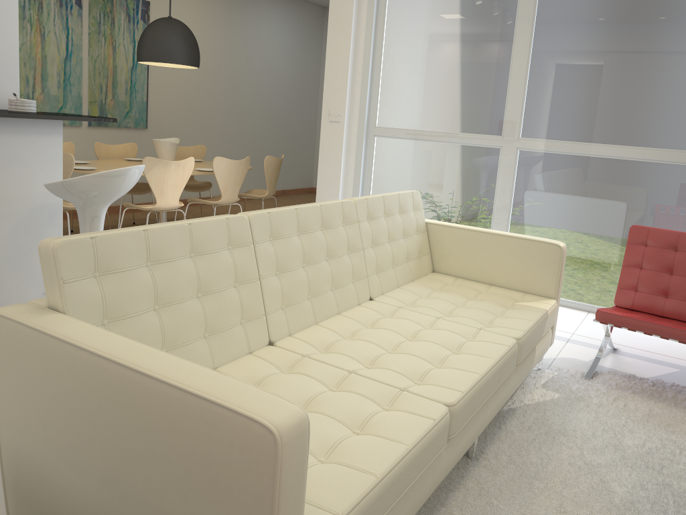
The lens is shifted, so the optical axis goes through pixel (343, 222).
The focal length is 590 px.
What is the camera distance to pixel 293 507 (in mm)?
1136

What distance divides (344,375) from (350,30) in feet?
12.8

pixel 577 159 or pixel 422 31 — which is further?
pixel 422 31

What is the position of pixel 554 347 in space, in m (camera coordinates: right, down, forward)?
(1.33, 0.78, 3.72)

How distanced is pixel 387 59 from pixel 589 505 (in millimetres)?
3995

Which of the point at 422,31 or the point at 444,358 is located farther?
the point at 422,31

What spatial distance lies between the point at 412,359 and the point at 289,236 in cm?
68

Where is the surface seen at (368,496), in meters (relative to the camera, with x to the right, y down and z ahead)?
(0.06, 0.65, 1.40)

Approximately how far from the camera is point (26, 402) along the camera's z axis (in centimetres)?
149

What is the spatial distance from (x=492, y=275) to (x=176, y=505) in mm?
2463

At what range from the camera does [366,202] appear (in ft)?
9.75

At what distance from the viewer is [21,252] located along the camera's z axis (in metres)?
2.95

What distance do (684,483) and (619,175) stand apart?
256 cm

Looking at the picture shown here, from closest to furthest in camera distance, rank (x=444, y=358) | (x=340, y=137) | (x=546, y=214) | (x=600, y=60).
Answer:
(x=444, y=358)
(x=600, y=60)
(x=546, y=214)
(x=340, y=137)

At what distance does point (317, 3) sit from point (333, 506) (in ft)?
31.2

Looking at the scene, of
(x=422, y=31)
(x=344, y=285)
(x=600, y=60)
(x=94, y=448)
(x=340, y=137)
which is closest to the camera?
(x=94, y=448)

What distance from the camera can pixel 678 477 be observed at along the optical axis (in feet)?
7.71

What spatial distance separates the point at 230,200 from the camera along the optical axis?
18.5ft

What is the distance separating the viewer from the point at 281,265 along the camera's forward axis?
234 cm

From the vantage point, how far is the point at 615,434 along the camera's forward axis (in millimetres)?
2647

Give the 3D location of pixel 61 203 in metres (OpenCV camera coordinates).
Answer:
(-1.47, -0.10, 3.10)

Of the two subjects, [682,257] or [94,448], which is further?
[682,257]

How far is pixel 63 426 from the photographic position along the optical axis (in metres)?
1.42
